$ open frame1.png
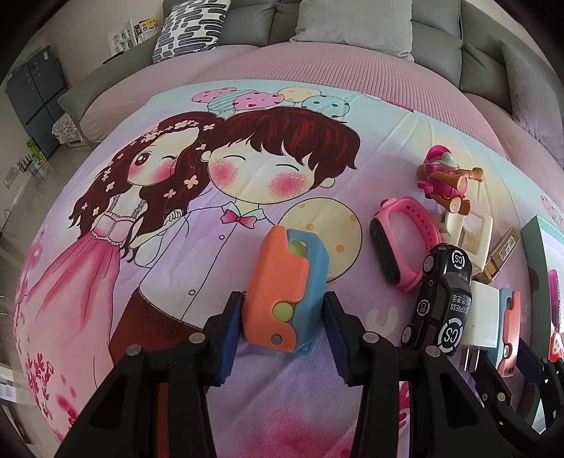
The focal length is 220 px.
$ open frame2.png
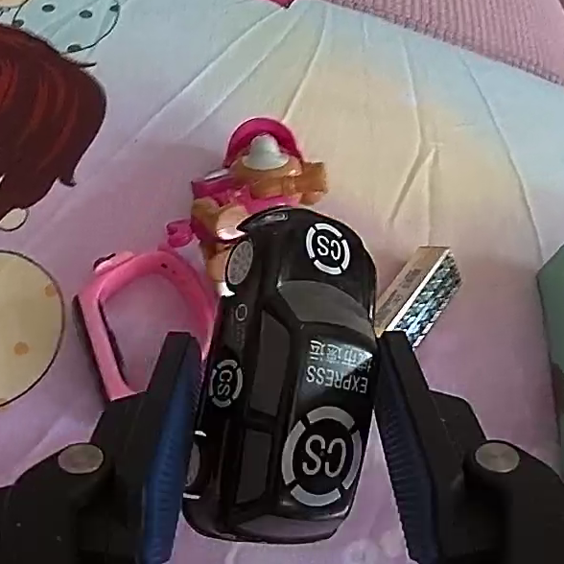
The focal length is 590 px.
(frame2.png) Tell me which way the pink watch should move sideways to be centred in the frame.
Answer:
right
